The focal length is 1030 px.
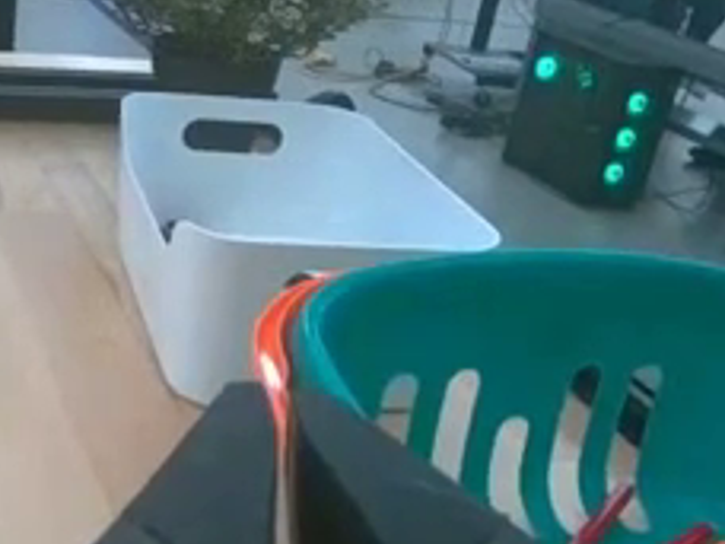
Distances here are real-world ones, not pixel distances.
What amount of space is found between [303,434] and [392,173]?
18.35 inches

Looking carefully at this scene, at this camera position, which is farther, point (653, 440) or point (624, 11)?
point (624, 11)

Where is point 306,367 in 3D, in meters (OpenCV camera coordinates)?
(-0.017, 0.027, 0.293)

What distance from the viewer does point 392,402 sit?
1.216ft

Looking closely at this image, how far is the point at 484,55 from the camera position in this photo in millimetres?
4137

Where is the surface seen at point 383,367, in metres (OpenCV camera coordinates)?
(0.005, 0.032, 0.351)

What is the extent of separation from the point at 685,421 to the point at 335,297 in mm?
166

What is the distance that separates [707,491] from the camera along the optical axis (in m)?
0.419

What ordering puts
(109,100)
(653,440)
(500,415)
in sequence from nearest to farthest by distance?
1. (500,415)
2. (653,440)
3. (109,100)

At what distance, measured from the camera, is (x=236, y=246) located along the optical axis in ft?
1.267

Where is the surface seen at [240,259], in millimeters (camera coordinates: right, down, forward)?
(-47, -5, 388)

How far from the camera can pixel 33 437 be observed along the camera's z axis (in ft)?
1.238

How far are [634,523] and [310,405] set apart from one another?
337mm

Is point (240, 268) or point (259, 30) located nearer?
point (240, 268)

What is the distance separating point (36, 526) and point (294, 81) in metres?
0.459

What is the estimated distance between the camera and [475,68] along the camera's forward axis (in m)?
4.041

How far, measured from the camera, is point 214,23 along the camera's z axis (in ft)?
1.938

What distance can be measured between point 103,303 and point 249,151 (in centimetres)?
13.1

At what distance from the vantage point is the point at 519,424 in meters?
0.402

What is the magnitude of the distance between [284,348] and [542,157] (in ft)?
10.840

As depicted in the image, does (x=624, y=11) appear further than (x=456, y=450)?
Yes

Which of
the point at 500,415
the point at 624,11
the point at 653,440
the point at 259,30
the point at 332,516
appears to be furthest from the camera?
the point at 624,11

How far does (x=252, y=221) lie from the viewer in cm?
57.2
